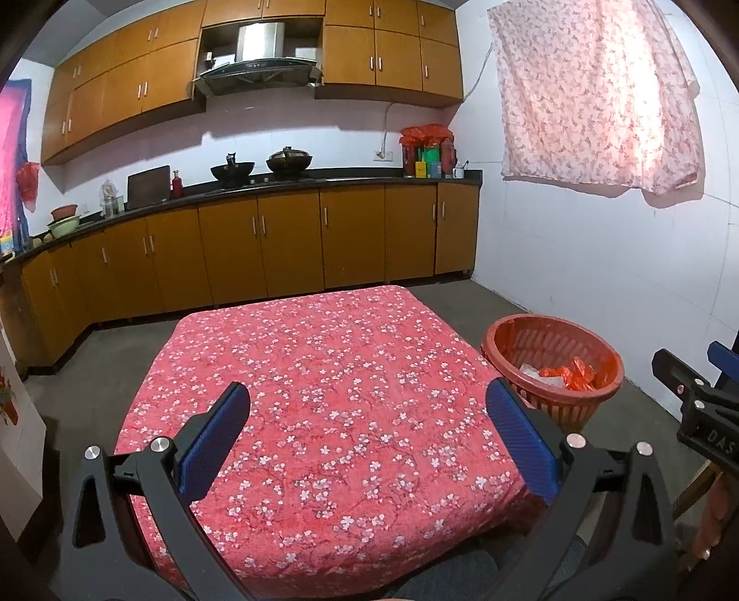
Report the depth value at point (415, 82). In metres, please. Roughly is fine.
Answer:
1.64 metres.
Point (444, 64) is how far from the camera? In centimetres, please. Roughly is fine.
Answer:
Maybe 161 centimetres.
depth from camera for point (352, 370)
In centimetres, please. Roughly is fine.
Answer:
About 40 centimetres from the camera.
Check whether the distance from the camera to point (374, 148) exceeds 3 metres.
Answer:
no
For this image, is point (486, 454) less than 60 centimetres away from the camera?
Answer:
yes
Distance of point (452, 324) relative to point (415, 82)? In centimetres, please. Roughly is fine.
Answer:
175 centimetres or so.
